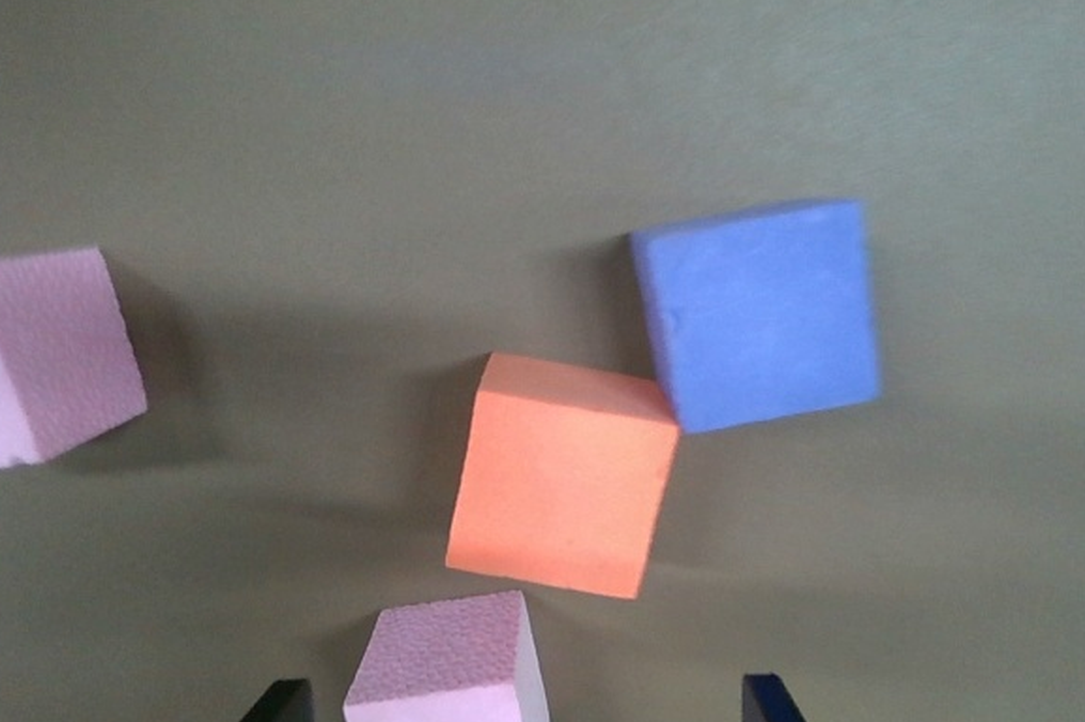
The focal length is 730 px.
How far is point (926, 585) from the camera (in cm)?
30.2
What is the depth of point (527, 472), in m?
0.219
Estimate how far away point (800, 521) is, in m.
0.292
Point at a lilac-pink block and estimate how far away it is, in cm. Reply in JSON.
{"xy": [57, 382], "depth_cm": 22.7}
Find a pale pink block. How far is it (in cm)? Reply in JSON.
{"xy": [446, 707], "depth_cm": 23.6}
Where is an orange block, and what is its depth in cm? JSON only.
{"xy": [570, 444], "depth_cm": 21.6}
